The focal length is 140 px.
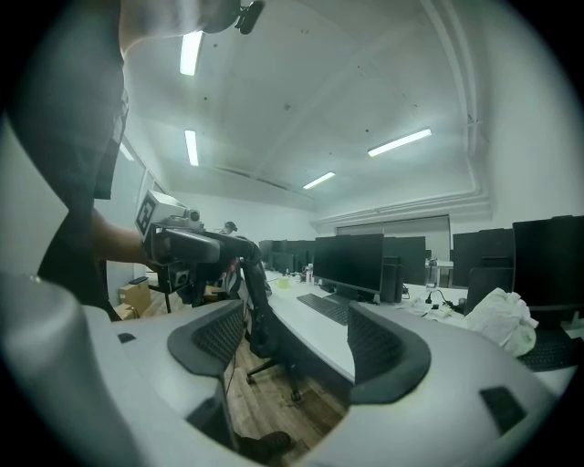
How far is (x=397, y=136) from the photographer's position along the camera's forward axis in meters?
2.12

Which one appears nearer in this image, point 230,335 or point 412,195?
point 230,335

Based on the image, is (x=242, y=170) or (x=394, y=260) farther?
(x=242, y=170)

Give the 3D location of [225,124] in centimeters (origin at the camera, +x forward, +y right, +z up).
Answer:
(217.8, -134.8, 223.3)

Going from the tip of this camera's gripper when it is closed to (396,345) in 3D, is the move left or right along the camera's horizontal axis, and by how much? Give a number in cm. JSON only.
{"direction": "right", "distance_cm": 5.0}

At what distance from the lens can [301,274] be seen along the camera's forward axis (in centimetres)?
150.3

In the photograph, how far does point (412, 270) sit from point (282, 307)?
0.89 m

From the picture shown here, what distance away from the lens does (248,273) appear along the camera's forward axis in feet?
2.48

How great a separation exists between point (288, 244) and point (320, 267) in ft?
3.68

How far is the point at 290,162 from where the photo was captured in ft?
12.07

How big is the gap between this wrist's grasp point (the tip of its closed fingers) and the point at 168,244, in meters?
0.17

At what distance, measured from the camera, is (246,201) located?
4219 mm

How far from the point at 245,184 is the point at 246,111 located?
8.223ft

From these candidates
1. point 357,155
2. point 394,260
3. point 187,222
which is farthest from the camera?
point 357,155

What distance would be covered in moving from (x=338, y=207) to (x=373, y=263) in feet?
13.78

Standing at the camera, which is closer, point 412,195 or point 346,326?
point 346,326

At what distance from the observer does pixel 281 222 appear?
15.736 feet

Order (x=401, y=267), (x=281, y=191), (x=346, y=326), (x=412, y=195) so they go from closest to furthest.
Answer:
(x=346, y=326), (x=401, y=267), (x=412, y=195), (x=281, y=191)

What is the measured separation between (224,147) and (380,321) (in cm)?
395.4

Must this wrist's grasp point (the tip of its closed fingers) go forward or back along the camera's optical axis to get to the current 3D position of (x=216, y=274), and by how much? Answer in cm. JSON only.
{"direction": "forward", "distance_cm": 10.1}

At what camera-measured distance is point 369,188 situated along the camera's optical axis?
357.3 centimetres

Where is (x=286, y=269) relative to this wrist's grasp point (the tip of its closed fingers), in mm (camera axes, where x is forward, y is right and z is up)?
(1686, -78, -413)

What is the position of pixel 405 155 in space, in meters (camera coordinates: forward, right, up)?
(2.511, 2.761, 1.935)

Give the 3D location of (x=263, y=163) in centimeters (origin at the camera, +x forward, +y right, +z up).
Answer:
(357.9, -82.4, 200.3)

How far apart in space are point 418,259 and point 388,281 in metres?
0.28

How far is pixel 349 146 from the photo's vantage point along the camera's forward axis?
2.81 metres

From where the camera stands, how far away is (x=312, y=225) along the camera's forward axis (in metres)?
5.52
